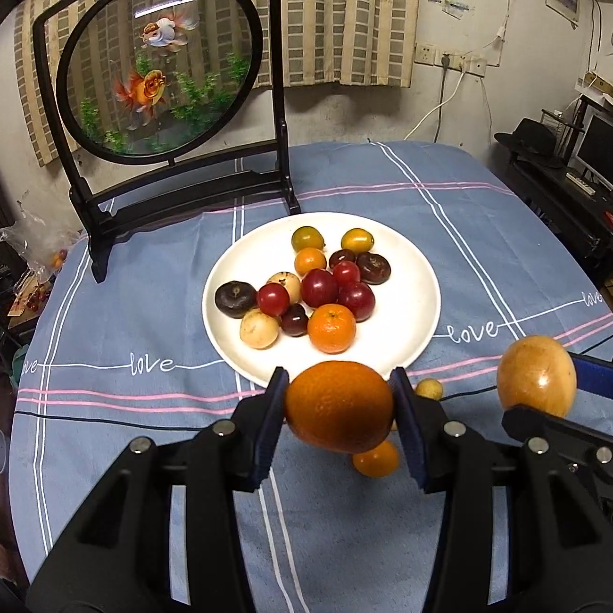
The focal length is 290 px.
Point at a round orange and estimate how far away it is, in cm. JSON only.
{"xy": [338, 405], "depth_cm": 9.4}
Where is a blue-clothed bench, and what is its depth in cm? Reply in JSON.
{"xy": [479, 226], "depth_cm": 40.7}
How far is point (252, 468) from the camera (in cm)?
6.6
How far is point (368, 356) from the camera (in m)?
0.280
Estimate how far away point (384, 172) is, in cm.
49.1
